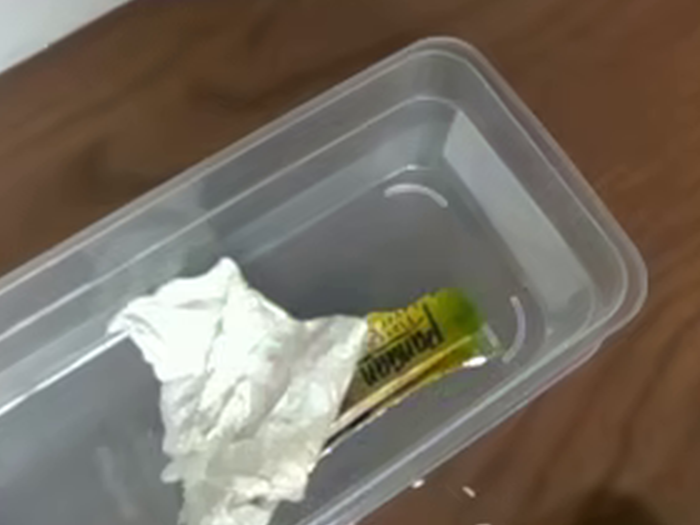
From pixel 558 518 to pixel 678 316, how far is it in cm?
11.2

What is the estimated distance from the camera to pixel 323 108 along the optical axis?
1.020 ft

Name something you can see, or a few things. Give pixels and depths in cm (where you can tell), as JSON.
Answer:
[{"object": "green-and-yellow wrapper", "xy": [418, 343], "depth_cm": 36.7}, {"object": "clear tub", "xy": [571, 243]}, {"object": "white napkin", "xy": [233, 403], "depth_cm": 34.1}]

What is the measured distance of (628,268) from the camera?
28.8 centimetres

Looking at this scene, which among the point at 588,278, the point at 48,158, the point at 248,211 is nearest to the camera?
the point at 588,278

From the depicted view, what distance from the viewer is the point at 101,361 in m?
0.382

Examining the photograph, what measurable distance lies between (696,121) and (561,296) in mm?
140

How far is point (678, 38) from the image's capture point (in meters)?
0.431

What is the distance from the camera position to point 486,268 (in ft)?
1.283

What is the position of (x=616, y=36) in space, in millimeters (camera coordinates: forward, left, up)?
(432, -145, 123)

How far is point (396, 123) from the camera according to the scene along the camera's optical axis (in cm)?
35.1

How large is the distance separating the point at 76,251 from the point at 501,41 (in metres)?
0.253

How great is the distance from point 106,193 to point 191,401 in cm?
12.5

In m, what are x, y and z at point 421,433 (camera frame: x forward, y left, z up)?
(0.372, -0.032, -0.077)

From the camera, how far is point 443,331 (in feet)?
1.211

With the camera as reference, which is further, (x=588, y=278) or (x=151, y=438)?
(x=151, y=438)

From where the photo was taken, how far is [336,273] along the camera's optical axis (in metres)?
0.393

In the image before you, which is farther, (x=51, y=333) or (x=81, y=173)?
(x=81, y=173)
